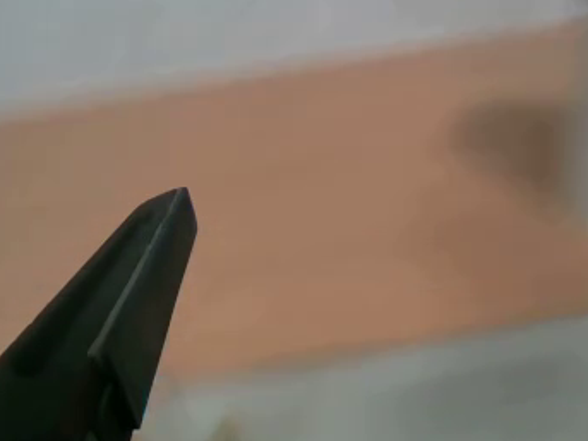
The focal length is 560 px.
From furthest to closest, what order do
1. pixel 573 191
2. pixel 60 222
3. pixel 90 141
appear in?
pixel 90 141 → pixel 60 222 → pixel 573 191

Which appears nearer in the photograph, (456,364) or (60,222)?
(456,364)

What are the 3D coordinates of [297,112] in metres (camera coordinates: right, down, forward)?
(0.007, -0.146, 0.759)

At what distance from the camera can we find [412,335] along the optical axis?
40.2 centimetres

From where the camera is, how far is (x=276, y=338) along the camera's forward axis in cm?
42.6

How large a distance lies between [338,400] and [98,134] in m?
0.531

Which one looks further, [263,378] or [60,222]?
[60,222]

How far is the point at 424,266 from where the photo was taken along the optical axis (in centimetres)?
45.9

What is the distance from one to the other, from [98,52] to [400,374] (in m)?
0.696

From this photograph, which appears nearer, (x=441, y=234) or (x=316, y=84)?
(x=441, y=234)

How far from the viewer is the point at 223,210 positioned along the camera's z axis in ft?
1.925

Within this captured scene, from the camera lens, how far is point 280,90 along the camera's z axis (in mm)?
832

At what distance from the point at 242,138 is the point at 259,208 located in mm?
172

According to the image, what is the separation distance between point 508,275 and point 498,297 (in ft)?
0.095

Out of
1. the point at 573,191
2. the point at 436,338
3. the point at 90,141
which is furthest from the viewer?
the point at 90,141

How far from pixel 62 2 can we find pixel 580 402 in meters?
0.851

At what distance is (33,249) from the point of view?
588mm

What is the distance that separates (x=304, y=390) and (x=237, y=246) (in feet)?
0.504

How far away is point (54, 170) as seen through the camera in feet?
2.389

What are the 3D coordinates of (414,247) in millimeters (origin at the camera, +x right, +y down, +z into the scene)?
(107, 24, 483)

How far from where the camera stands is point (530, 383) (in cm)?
48.2

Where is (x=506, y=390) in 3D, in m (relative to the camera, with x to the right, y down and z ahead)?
(0.193, 0.155, 0.483)

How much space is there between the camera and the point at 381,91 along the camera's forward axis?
0.770 meters
